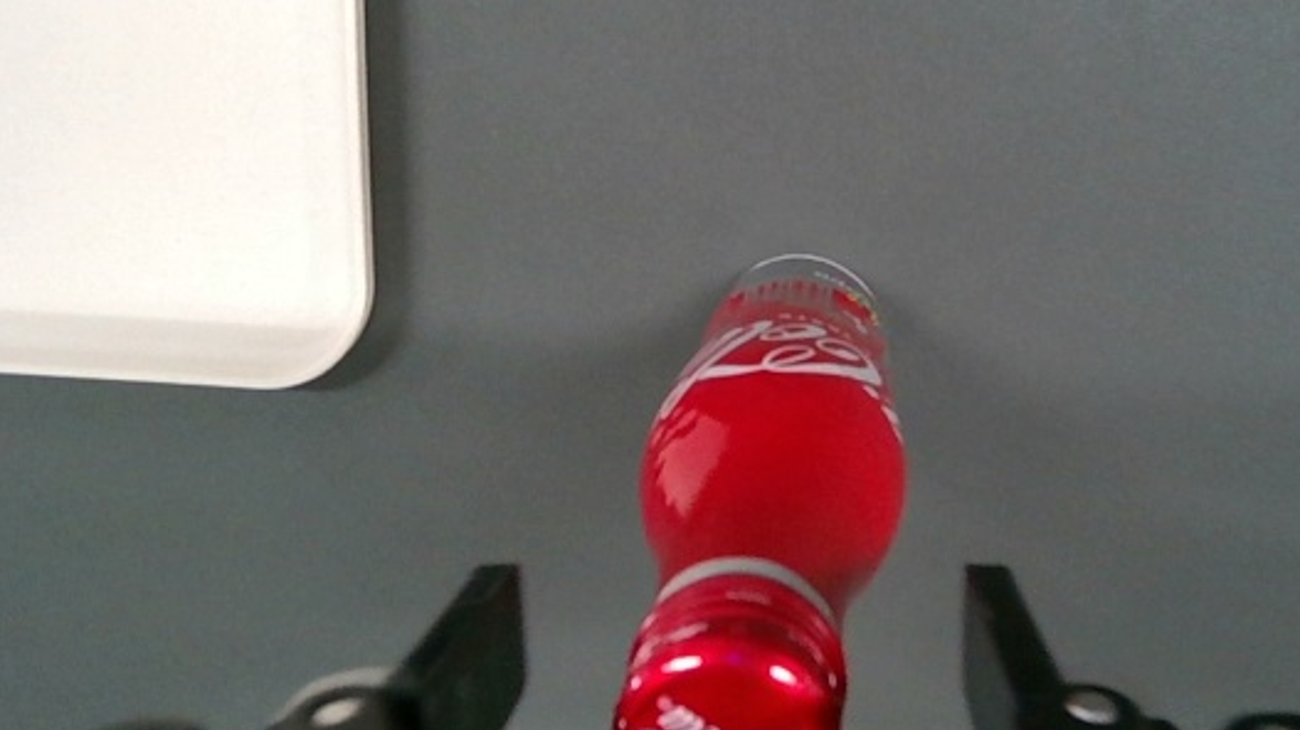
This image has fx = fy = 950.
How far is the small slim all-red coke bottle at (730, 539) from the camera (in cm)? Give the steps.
True size ≈ 4.1 cm
Endpoints: (646, 519), (868, 574)
Size in pixels = √((868 − 646)² + (574 − 519)²) = 229 px
Distance from the camera = focal length × true size ÷ size in pixels = 950 × 4.1 ÷ 229 = 17.0 cm
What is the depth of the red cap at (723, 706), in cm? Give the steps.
True size ≈ 2.8 cm
Endpoints: (623, 694), (838, 721)
Size in pixels = √((838 − 623)² + (721 − 694)²) = 217 px
Distance from the camera = focal length × true size ÷ size in pixels = 950 × 2.8 ÷ 217 = 12.3 cm
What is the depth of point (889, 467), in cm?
17.8
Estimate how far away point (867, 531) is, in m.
0.163
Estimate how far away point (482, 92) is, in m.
0.277
